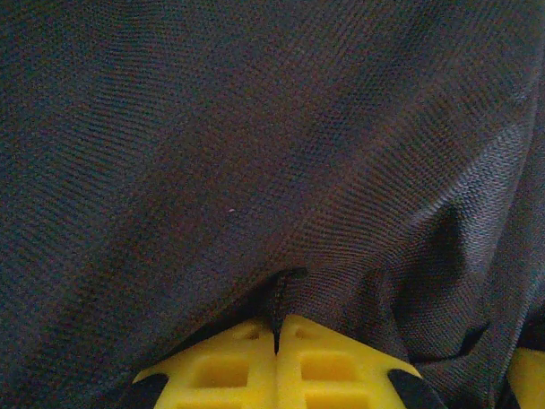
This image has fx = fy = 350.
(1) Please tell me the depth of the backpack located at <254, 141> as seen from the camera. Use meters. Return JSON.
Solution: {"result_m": 0.068}
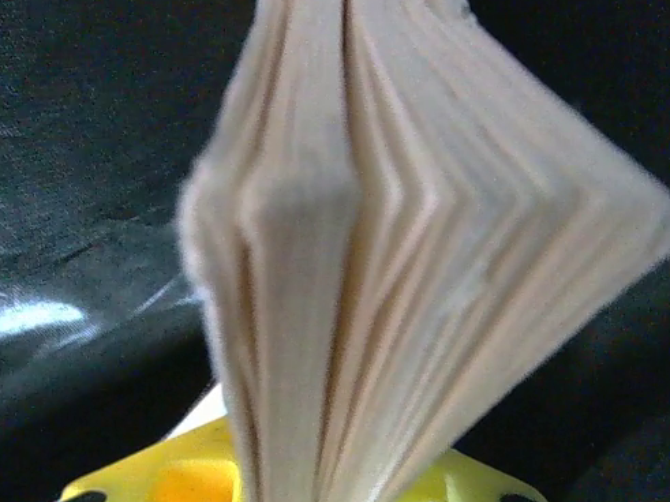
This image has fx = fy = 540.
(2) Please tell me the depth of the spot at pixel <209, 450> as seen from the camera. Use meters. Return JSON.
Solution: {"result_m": 0.073}
